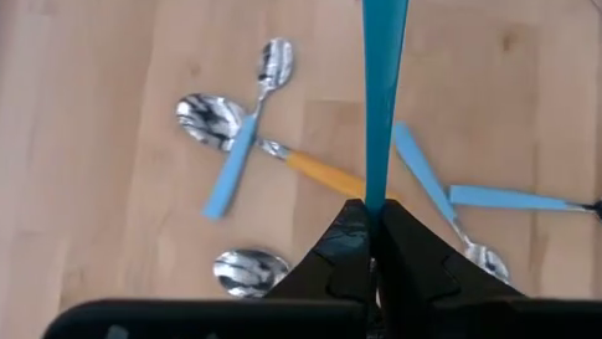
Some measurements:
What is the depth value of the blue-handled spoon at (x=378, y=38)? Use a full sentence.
The blue-handled spoon at (x=378, y=38) is at a depth of 88 millimeters.
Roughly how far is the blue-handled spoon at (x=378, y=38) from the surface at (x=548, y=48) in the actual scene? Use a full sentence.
Taking depth into account, the blue-handled spoon at (x=378, y=38) and the surface at (x=548, y=48) are 296 millimeters apart.
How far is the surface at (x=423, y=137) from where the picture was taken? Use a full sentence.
The distance from the camera to the surface at (x=423, y=137) is 317 millimeters.
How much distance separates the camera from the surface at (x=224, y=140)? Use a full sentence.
From the viewpoint of this photo, the surface at (x=224, y=140) is 326 millimeters away.
